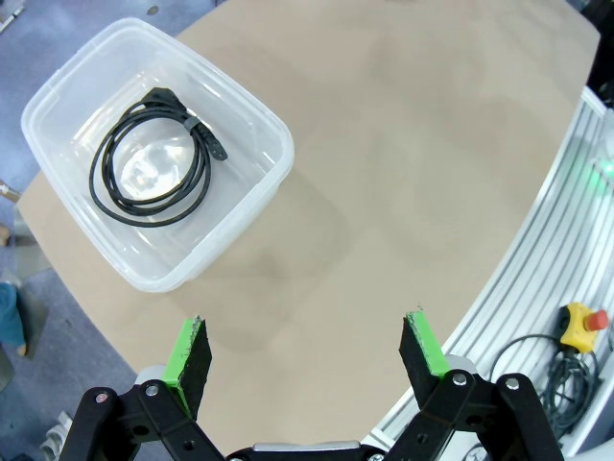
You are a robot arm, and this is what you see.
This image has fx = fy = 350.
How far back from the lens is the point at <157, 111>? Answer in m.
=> ~0.393 m
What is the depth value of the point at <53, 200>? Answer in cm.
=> ~41.7 cm
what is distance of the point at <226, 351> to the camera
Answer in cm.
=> ~38.5 cm
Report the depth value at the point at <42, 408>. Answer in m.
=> ~1.130 m
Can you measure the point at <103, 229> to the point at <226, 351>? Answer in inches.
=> ~7.7 in
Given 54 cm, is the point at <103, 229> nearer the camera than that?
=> yes
